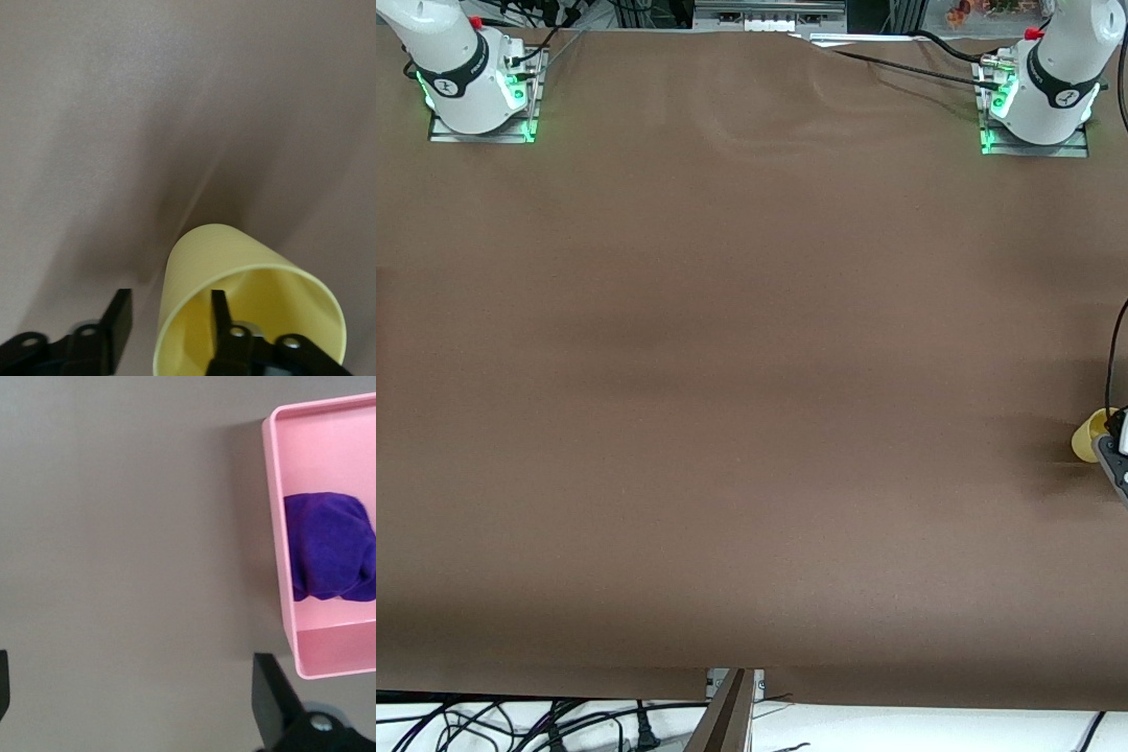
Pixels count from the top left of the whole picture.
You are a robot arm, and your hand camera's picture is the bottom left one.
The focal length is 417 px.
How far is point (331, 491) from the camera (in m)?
0.553
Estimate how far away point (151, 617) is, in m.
0.596
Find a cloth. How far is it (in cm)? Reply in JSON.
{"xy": [331, 546], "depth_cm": 51.6}
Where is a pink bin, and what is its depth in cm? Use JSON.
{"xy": [284, 574], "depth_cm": 49.7}
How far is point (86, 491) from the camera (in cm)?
56.6
